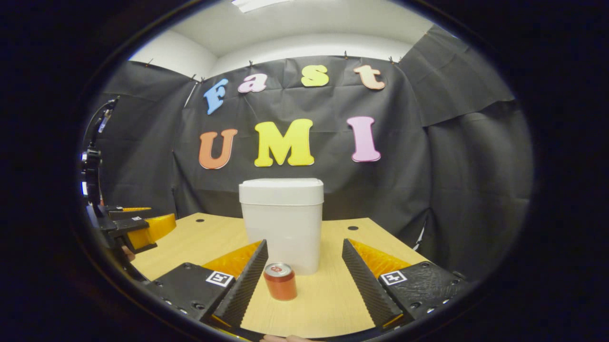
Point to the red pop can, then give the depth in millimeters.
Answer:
(280,281), 217 millimeters

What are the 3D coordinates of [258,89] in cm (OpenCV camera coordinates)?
(-33.3, -69.1, 86.0)

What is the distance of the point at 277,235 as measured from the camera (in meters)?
0.320

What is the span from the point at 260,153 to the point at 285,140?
167 mm

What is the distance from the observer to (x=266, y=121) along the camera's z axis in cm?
85.1

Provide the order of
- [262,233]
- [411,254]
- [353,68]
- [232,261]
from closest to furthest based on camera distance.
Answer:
[232,261], [262,233], [411,254], [353,68]

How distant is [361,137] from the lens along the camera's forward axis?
2.528 ft

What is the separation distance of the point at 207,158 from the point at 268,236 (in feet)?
2.717

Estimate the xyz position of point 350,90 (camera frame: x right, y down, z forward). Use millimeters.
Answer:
(285, -628, 793)

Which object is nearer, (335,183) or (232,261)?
(232,261)

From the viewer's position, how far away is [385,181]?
0.778 meters

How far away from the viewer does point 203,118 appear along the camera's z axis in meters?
0.860

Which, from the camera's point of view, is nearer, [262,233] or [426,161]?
[262,233]

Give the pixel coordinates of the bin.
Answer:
[282,228]

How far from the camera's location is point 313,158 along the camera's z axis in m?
0.821

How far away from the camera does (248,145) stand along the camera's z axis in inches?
33.44

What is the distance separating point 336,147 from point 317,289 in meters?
0.731

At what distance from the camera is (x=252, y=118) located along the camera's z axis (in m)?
0.854

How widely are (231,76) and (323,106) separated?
0.846 meters
